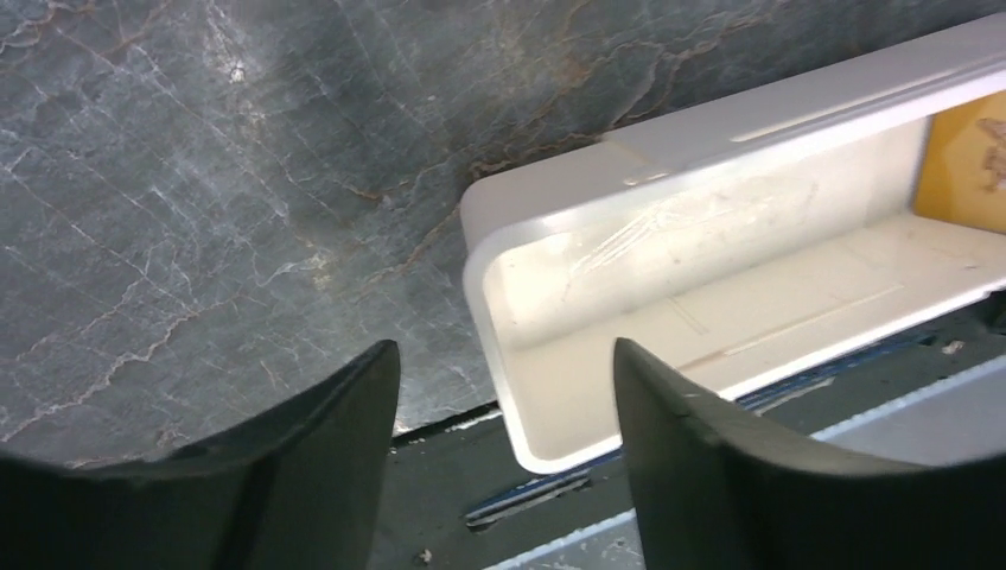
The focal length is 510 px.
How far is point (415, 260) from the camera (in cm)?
19.6
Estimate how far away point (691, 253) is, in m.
0.23
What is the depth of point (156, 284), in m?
0.17
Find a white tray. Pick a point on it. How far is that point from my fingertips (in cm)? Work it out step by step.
Where the fingertips would meet: pixel (504, 351), depth ≈ 14.9 cm
White tray: pixel (718, 238), depth ≈ 22.7 cm
Ahead = object depth - fingertip depth = 22.7 - 14.9 = 7.8 cm
Right of the fingertips ≈ 9.4 cm
Down from the fingertips ≈ -4.0 cm
Distance = √(ahead² + right² + down²) = √(7.8² + 9.4² + (-4.0)²) = 12.9 cm
